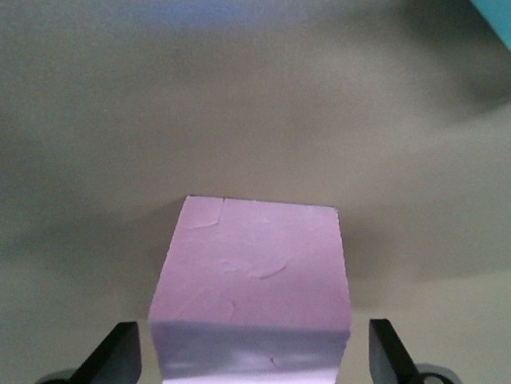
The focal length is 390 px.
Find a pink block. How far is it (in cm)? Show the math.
Position in the image: (251, 311)
Endpoints: (152, 301), (350, 314)
Size in pixels = sqrt((350 - 152)^2 + (314 - 301)^2) = 198 px
True size ≈ 6.0 cm
Depth = focal length * true size / size in pixels = 390 * 6.0 / 198 = 11.8 cm
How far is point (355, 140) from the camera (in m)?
0.146
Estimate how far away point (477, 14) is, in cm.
12.1
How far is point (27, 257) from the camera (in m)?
0.183
